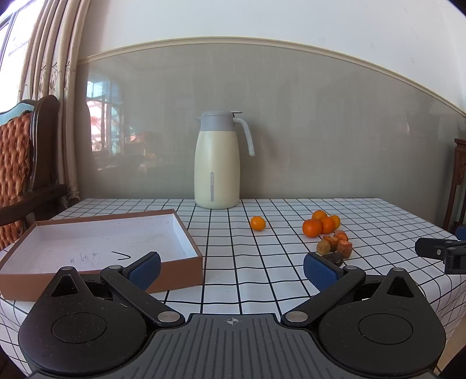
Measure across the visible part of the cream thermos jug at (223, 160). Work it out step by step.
True size ≈ 26.8 cm
Opposite edges: (222, 208), (225, 111)
Size in pixels = sqrt((225 - 222)^2 + (208 - 111)^2) = 97 px
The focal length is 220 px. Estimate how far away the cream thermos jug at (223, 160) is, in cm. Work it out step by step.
Depth = focal length * true size / size in pixels = 220 * 26.8 / 97 = 60.8 cm
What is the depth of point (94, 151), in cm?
67.9
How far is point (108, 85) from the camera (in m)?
0.621
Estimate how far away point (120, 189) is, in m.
0.721
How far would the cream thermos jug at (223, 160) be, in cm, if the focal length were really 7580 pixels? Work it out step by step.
Depth = focal length * true size / size in pixels = 7580 * 26.8 / 97 = 2094.3 cm
